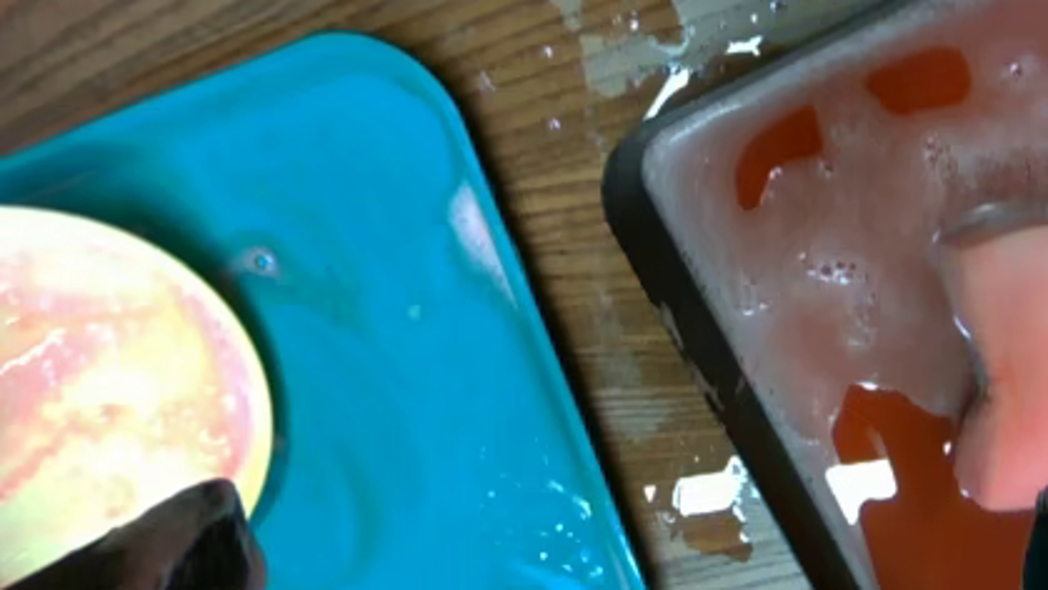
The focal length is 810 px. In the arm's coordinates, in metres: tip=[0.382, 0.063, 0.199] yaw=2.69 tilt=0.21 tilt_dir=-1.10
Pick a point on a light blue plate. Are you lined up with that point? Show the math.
Light blue plate: at (293, 171)
Going straight down, the gripper lands at: (733, 164)
Error right in the picture ≈ -0.173 m
Error up in the picture ≈ -0.012 m
Picture right, in the arm's axes = (cos(yaw), sin(yaw)) = (cos(2.69), sin(2.69)) = (-0.900, 0.436)
Picture up, in the arm's axes = (-sin(yaw), cos(yaw)) = (-0.436, -0.900)
Move = error right * picture right + error up * picture up = -0.173 * (-0.900, 0.436) + (-0.012) * (-0.436, -0.900) = (0.161, -0.065) m
Goal = tip + move = (0.382, 0.063) + (0.161, -0.065) = (0.543, -0.002) m
Length of the move = sqrt(0.161^2 + (-0.065)^2) = 0.174 m
Lined up (within 0.02 m)? 0.174 >= 0.02, so no
